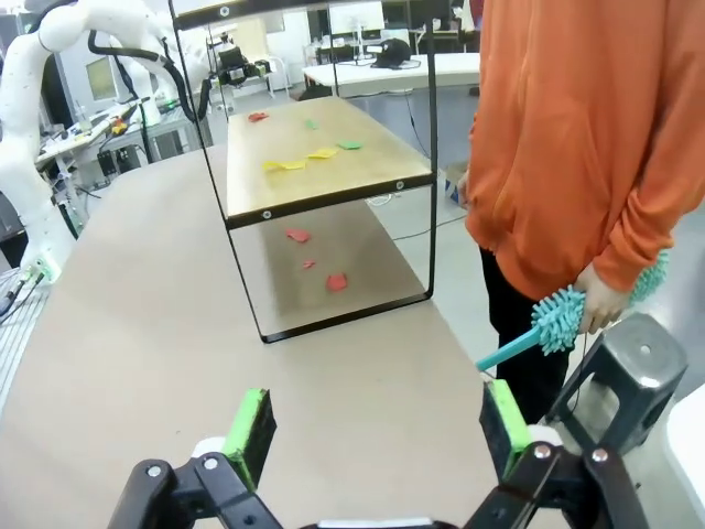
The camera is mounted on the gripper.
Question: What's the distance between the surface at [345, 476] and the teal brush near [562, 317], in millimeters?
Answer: 433 millimeters

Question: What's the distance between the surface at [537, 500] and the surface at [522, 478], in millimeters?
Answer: 7 millimeters

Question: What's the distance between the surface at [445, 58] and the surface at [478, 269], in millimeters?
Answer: 1238 millimeters

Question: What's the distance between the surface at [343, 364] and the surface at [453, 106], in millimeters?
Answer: 2821 millimeters

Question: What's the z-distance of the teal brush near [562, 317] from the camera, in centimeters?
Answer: 56.0 centimeters

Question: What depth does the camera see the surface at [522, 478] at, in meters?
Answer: 0.082 meters

